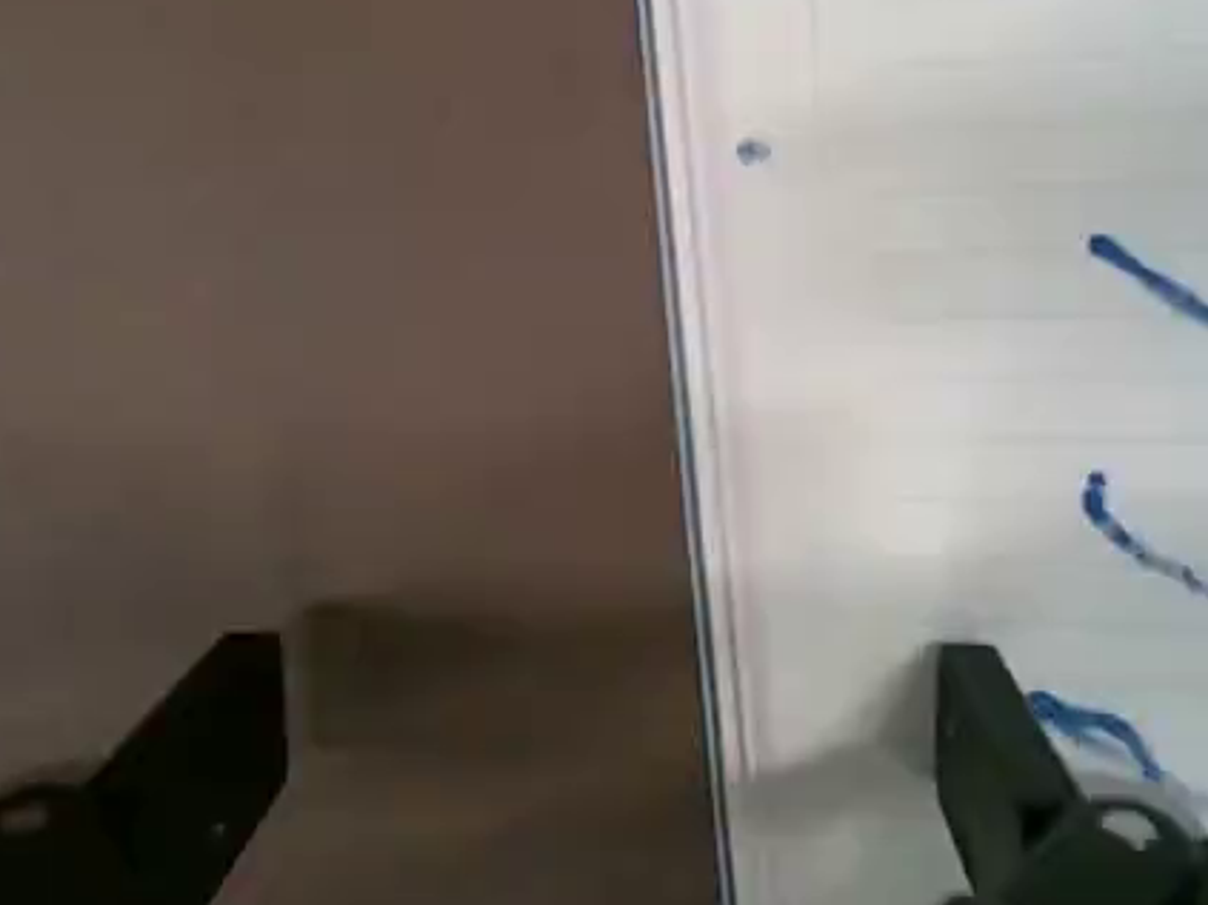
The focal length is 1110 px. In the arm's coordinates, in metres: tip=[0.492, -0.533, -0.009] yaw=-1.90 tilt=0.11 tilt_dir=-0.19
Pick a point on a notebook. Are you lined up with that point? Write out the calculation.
Notebook: at (1120, 135)
Spot straight below the gripper: (614, 654)
Offset right in the picture ≈ 0.065 m
Offset up in the picture ≈ 0.071 m
Picture right, in the arm's axes = (cos(yaw), sin(yaw)) = (cos(-1.90), sin(-1.90)) = (-0.323, -0.946)
Picture up, in the arm's axes = (-sin(yaw), cos(yaw)) = (0.946, -0.323)
Move = offset right × picture right + offset up × picture up = 0.065 × (-0.323, -0.946) + 0.071 × (0.946, -0.323) = (0.046, -0.084) m
Goal = tip + move = (0.492, -0.533) + (0.046, -0.084) = (0.538, -0.617) m
Distance to move = √(0.046² + (-0.084)²) = 0.096 m
Lined up (within 0.02 m)? 0.096 ≥ 0.02, so no
